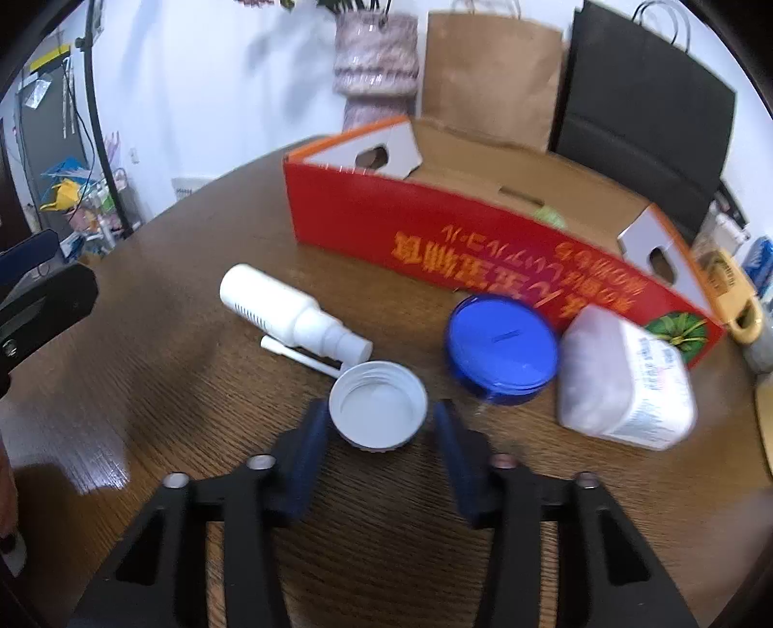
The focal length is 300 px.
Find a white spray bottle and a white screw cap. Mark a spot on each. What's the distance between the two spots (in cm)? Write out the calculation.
White spray bottle: pixel (285, 304), depth: about 14.2 cm
White screw cap: pixel (378, 405), depth: about 12.1 cm
Offset across the image: about 6.4 cm
Depth offset = 14.2 - 12.1 = 2.1 cm
Distance = sqrt(offset across the image^2 + depth offset^2) = sqrt(6.4^2 + 2.1^2) = 6.7 cm
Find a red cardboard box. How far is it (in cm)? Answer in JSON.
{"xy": [483, 246], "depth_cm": 15.3}
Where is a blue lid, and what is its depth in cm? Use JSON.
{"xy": [502, 348], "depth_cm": 14.3}
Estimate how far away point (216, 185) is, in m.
0.322
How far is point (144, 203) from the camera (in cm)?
104.8
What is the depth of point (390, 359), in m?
0.154
